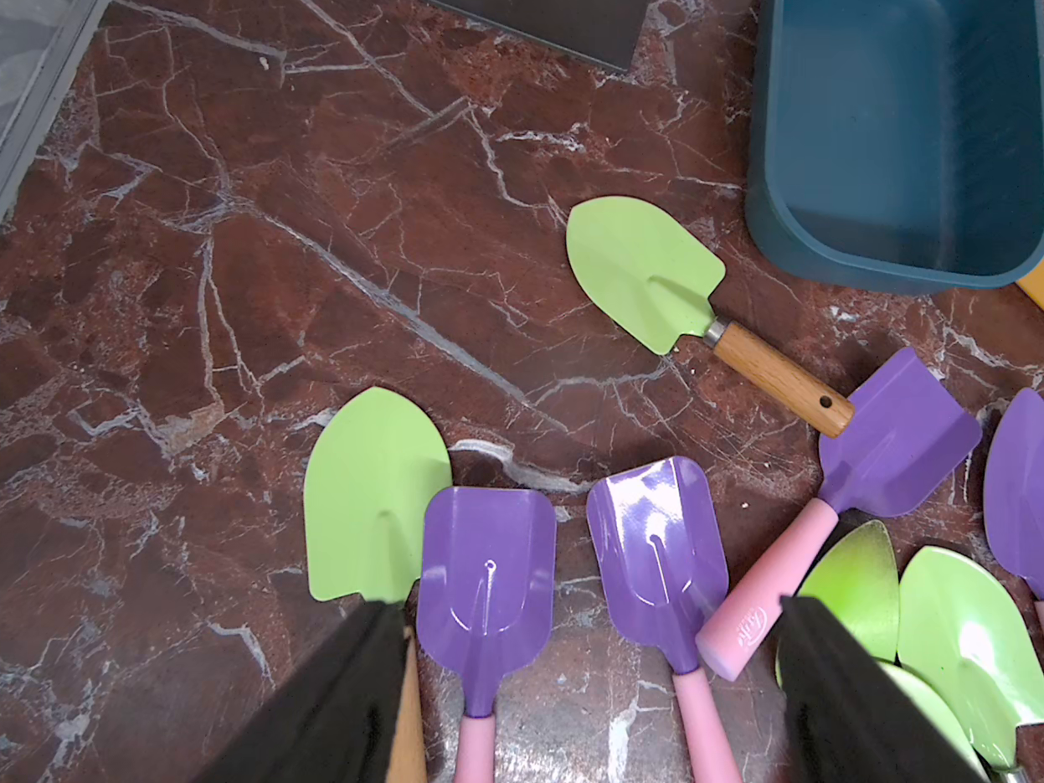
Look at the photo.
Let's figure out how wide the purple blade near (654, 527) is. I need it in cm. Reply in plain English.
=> Maybe 6.5 cm.
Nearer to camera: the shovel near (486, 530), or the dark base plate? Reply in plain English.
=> The shovel is nearer the lens.
